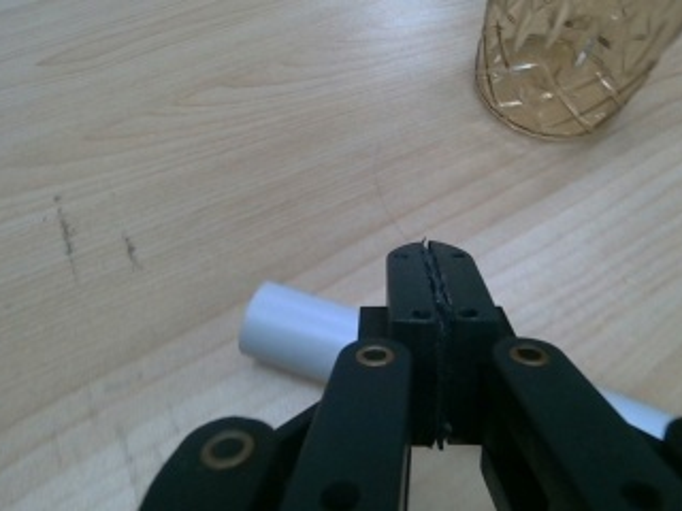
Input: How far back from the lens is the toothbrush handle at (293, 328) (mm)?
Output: 146
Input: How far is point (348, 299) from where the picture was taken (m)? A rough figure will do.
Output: 0.17
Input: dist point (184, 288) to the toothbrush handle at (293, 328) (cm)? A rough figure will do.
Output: 5
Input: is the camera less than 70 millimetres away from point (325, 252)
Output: no
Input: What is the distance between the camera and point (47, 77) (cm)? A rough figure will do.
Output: 23
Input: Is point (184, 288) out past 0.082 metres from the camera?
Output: yes
